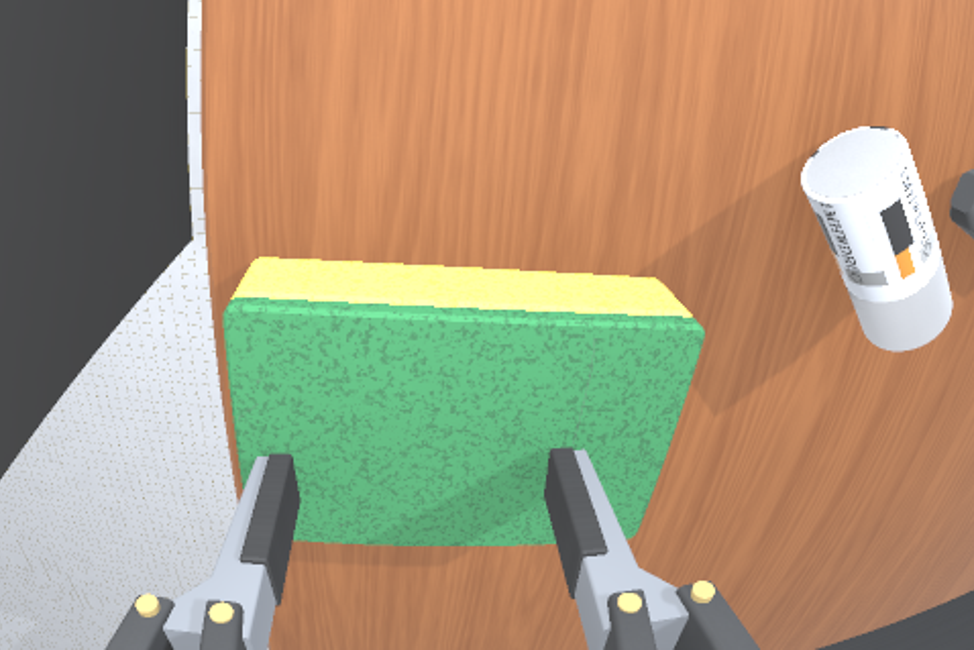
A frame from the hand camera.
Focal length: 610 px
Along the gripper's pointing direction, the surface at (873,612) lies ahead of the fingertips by 3.9 cm.
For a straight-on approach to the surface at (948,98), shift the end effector 17.3 cm right and 9.9 cm up.
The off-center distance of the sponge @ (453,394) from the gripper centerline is 0.8 cm right.
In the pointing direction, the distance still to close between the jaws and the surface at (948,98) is 3.5 cm.
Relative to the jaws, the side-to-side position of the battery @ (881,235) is 11.8 cm right.
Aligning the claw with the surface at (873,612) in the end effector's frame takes 26.9 cm right and 18.8 cm down.
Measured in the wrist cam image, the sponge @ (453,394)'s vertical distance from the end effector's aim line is 2.4 cm up.
